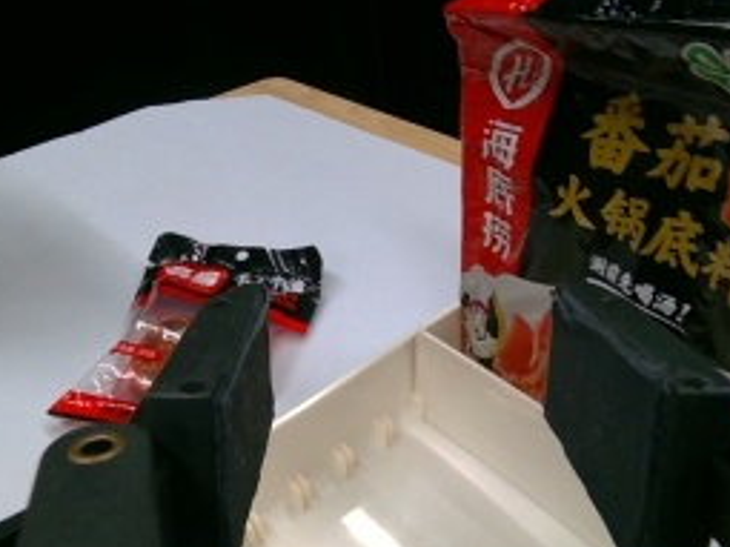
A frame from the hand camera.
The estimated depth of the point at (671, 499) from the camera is 3 inches.
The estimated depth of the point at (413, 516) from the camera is 10 inches.
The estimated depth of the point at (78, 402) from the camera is 12 inches.
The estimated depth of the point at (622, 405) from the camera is 3 inches.
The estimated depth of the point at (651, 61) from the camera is 7 inches.
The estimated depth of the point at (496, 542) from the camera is 10 inches.
